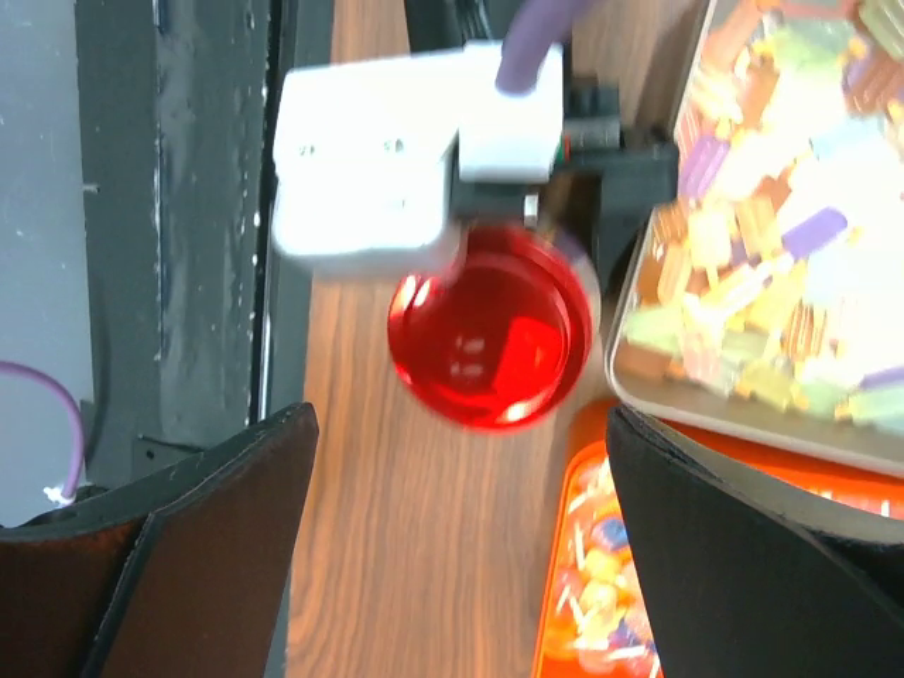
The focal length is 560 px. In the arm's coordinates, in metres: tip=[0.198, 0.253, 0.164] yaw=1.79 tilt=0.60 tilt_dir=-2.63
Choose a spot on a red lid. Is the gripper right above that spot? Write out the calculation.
Red lid: pixel (490, 342)
Where the gripper would land: (472, 385)
Error right in the image ≈ 0.006 m
Error up in the image ≈ 0.014 m
Image right, in the arm's axes = (cos(yaw), sin(yaw)) = (cos(1.79), sin(1.79)) = (-0.217, 0.976)
Image up, in the arm's axes = (-sin(yaw), cos(yaw)) = (-0.976, -0.217)
Move = error right * image right + error up * image up = 0.006 * (-0.217, 0.976) + 0.014 * (-0.976, -0.217) = (-0.015, 0.003) m
Target = tip + move = (0.198, 0.253) + (-0.015, 0.003) = (0.183, 0.256) m
Length of the move = sqrt((-0.015)^2 + 0.003^2) = 0.015 m
Lined up (within 0.02 m)? 0.015 < 0.02, so yes
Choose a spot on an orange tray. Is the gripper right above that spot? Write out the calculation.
Orange tray: pixel (865, 490)
Where the gripper would land: (472, 385)
Error right in the image ≈ 0.161 m
Error up in the image ≈ -0.070 m
Image right, in the arm's axes = (cos(yaw), sin(yaw)) = (cos(1.79), sin(1.79)) = (-0.217, 0.976)
Image up, in the arm's axes = (-sin(yaw), cos(yaw)) = (-0.976, -0.217)
Move = error right * image right + error up * image up = 0.161 * (-0.217, 0.976) + (-0.070) * (-0.976, -0.217) = (0.033, 0.172) m
Target = tip + move = (0.198, 0.253) + (0.033, 0.172) = (0.231, 0.425) m
Length of the move = sqrt(0.033^2 + 0.172^2) = 0.175 m
Lined up (within 0.02 m)? 0.175 >= 0.02, so no
